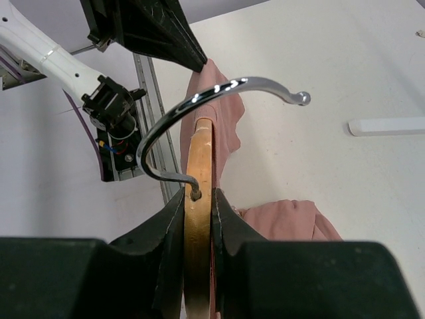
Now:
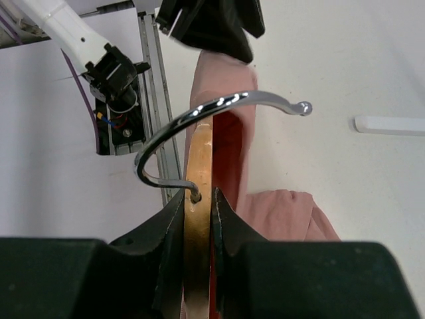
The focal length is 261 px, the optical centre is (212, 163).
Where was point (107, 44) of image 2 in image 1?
[101, 76]
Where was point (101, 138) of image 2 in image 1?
[106, 163]
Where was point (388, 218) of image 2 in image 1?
[393, 219]
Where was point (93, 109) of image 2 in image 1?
[95, 138]
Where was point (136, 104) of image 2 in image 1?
[135, 129]
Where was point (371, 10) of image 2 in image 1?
[353, 18]
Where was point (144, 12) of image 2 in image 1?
hidden
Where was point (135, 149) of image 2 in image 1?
[138, 173]
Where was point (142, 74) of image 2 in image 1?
[139, 100]
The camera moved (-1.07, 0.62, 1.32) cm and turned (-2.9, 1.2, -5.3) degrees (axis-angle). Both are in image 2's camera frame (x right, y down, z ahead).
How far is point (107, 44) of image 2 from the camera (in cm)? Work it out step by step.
Same point in image 1: (101, 76)
Lens distortion: small
Without the rotation = (101, 76) rotated by (2.9, -1.2, 5.3) degrees = (102, 50)
Shift in y = 50 − 44 = 6 px, too small to triangulate
Estimated depth ≈ 43.7 cm
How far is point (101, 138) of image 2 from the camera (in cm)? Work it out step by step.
Same point in image 1: (106, 163)
Lens distortion: small
Without the rotation = (106, 163) rotated by (2.9, -1.2, 5.3) degrees = (100, 140)
Shift in y = 140 − 138 = 2 px, too small to triangulate
Estimated depth ≈ 55.2 cm
